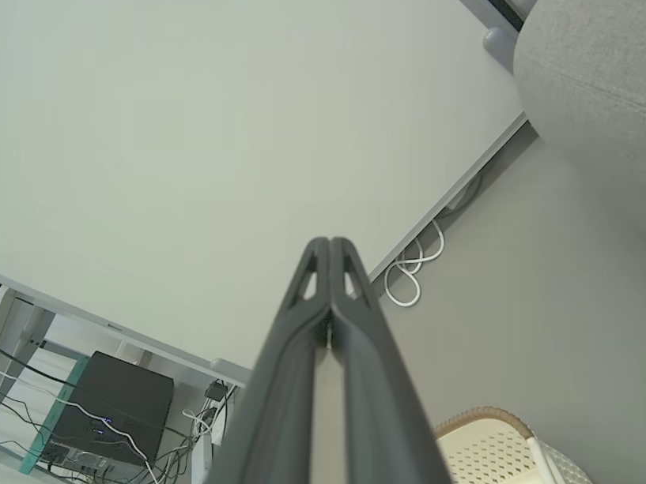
Pixel <610, 251> and pixel <454, 447>: which one is nearer to the camera?
Answer:
pixel <454, 447>
Depth to pixel <542, 58>, please. Give it in m. Round it. Number only.
Answer:
0.33
How far away does pixel <168, 33> sit from the point where this was shot in m? Round it. Number only.
Answer:
0.62
Give me the depth of pixel <463, 118>. Give it in m. Round it. Number only.
Answer:
0.73
